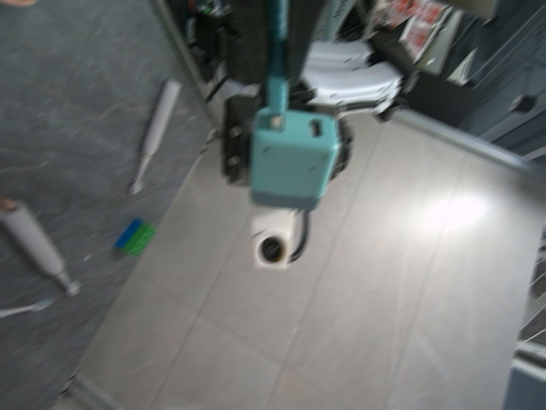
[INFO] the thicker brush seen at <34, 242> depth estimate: 31 cm
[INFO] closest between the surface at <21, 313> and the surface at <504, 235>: the surface at <21, 313>
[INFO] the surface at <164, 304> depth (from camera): 62 cm
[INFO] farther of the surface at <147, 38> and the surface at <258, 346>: the surface at <258, 346>
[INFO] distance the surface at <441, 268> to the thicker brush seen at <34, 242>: 82 cm
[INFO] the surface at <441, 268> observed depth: 60 cm
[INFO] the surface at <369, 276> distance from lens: 61 cm
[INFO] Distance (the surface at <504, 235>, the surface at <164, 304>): 93 cm
